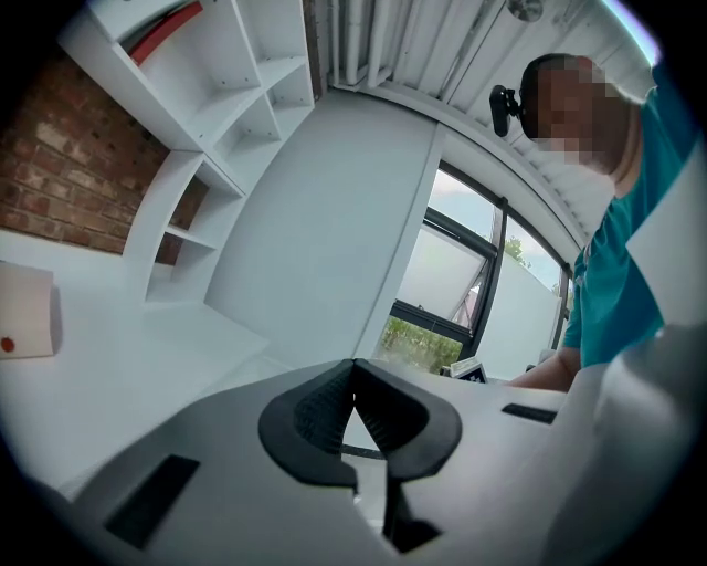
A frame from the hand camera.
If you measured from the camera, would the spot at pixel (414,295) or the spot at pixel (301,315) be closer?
The spot at pixel (301,315)
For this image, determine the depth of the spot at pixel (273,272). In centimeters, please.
~91.3 cm
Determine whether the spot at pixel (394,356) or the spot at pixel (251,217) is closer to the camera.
The spot at pixel (251,217)
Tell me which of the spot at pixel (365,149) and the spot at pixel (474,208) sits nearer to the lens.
The spot at pixel (365,149)
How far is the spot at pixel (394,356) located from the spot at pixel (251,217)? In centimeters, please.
~150.9 cm
